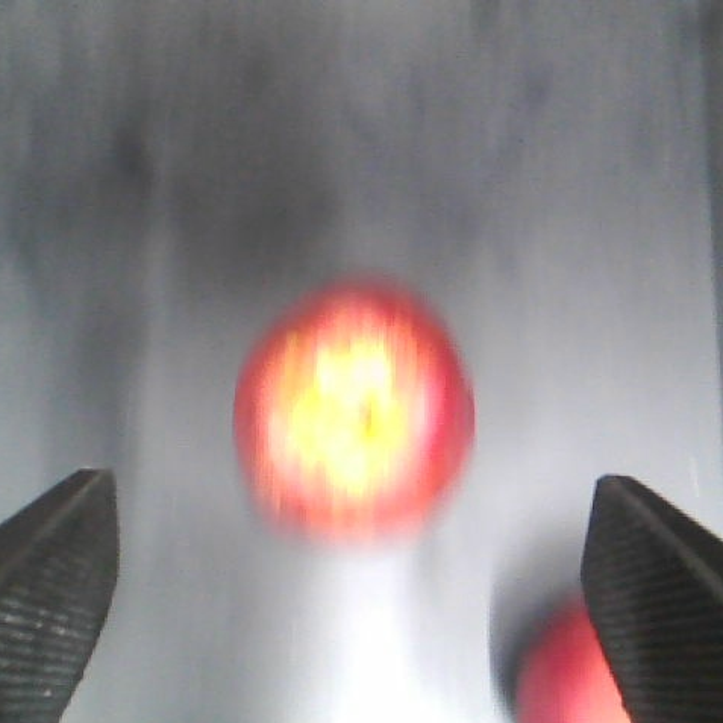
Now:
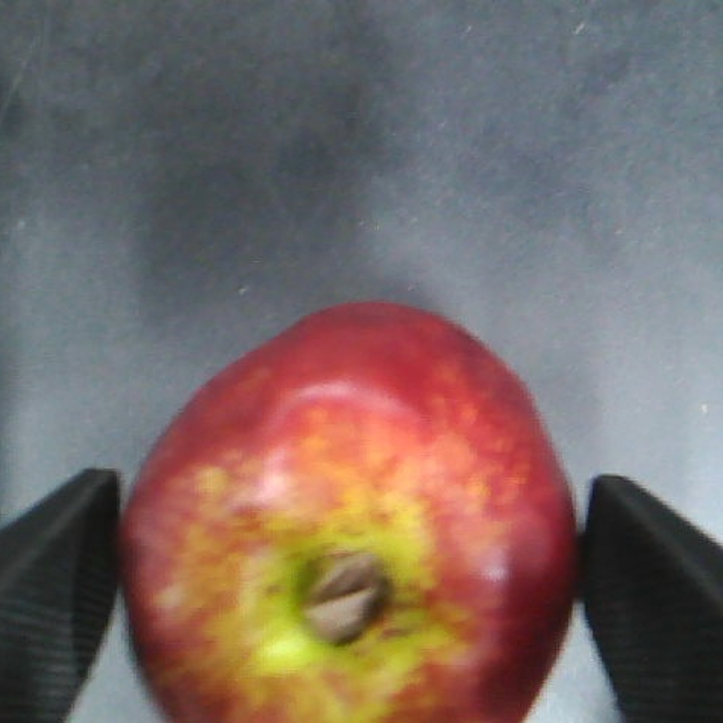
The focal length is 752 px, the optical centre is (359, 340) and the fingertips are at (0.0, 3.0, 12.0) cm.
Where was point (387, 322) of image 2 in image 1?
[366, 289]
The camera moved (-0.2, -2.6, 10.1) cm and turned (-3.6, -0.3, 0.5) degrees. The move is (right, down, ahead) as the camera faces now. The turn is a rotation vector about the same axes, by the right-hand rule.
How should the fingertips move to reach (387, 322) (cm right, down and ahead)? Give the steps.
Same point in image 1: (366, 289)
Lens distortion: small
Without the rotation = (366, 289) rotated by (3.6, 0.3, -0.5) degrees = (369, 241)
Disparity in y = 241 - 322 = -81 px
Pixels from centre = 241 - 340 = -99 px
Depth = (focal length * move down - pixels from centre * move ahead) / disparity = (752 * (-2.6) - (-99) * 10.1) / (-81) = (-1955.2 - (-999.9)) / (-81) = -955.3 / (-81) = 11.8 cm
Right of the camera = (x - centre x) * depth / focal length = (387 - 359) * 11.8 / 752 = 0.4 cm
Down from the camera = (y - centre y) * depth / focal length = (322 - 340) * 11.8 / 752 = -0.3 cm
From the fingertips = (right, down, depth) - fingertips = (0.4, -0.3, 11.8) - (0.0, 3.0, 12.0) = (0.4, -3.3, -0.2) cm
Is that point where the fingertips would close? no
